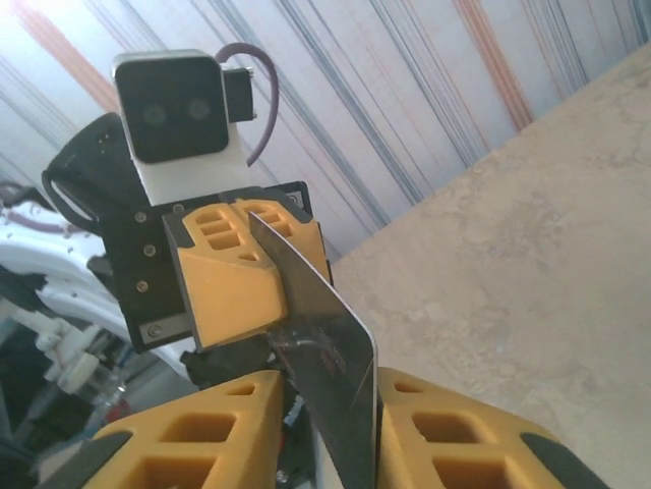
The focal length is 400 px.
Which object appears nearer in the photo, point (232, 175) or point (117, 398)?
point (232, 175)

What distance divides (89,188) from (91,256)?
13.5cm

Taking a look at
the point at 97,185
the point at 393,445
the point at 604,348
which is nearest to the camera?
the point at 393,445

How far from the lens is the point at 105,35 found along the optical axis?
22.67 inches

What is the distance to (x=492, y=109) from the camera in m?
0.683

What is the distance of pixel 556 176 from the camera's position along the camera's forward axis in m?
0.506

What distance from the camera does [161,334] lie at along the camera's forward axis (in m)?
0.187

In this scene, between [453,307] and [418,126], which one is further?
[418,126]

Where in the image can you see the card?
[341,345]

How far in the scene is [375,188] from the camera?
2.377 ft

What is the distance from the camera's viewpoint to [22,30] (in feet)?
1.854

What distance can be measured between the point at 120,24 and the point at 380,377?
66.8 centimetres

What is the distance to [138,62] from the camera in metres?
0.156

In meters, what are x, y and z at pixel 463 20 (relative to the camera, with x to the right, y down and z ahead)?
(0.217, -0.342, 0.616)

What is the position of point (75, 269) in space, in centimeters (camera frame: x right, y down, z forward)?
(-22.3, 2.5, 35.8)

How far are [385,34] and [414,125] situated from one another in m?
0.152

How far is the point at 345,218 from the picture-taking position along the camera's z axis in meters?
0.743

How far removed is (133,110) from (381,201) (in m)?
0.602
